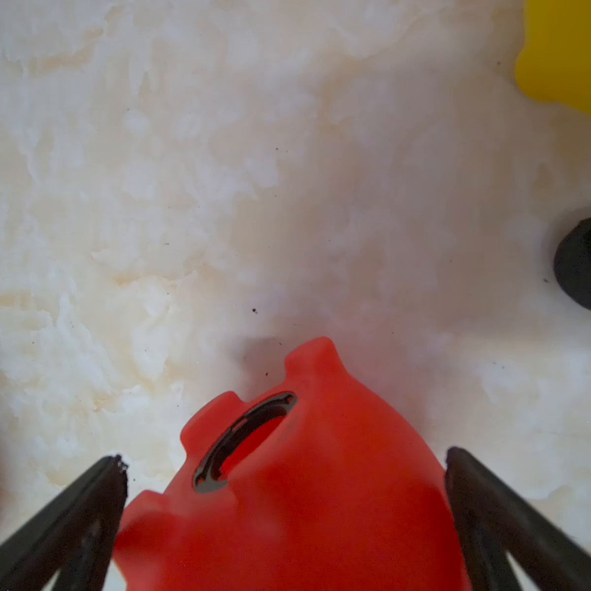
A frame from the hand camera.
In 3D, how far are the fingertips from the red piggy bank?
0.6 inches
